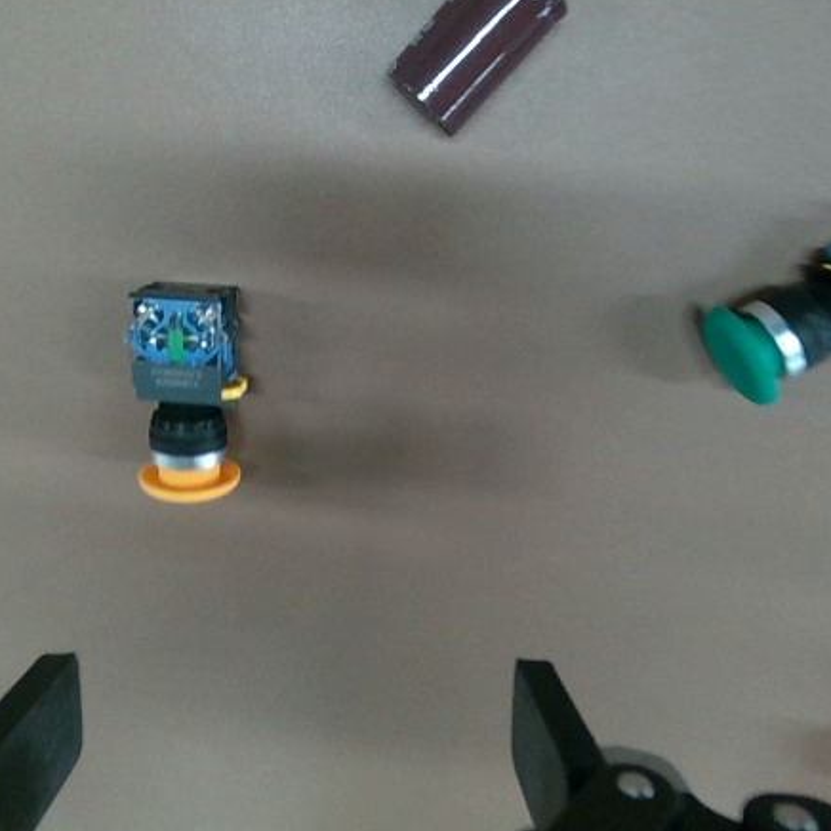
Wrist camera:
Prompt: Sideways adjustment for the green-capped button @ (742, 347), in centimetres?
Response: 14.5 centimetres to the right.

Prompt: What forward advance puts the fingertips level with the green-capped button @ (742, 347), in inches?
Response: Approx. 3.7 inches.

